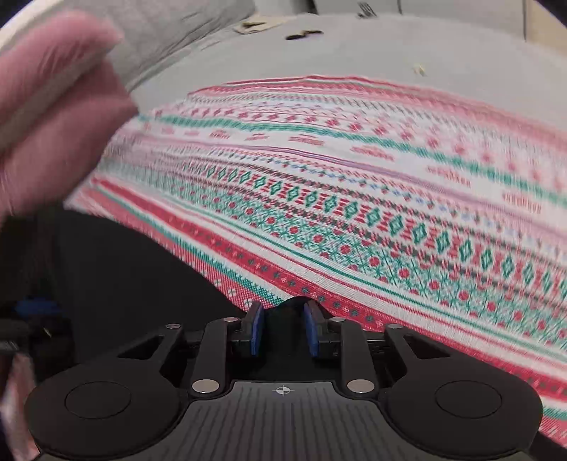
### Which is at a greater distance from the camera, the spot at pixel 137,155 or the spot at pixel 278,227? Format: JSON
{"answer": "spot at pixel 137,155"}

### Which object lies further away from the lens, the spot at pixel 255,240 or the spot at pixel 409,354? Format: JSON
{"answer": "spot at pixel 255,240"}

### Need to know the nearer one: the spot at pixel 476,392 or the spot at pixel 323,162. Format: JSON
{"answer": "spot at pixel 476,392"}

### How long would a straight line from the spot at pixel 201,361 to the spot at pixel 278,227 be, in mm? Format: JSON
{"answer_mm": 127}

### Report the depth value at the spot at pixel 201,361. Answer in mm. Format: JSON
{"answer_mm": 67}

### need distance the spot at pixel 409,354 to the spot at pixel 476,392
Answer in mm. Format: JSON
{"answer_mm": 25}

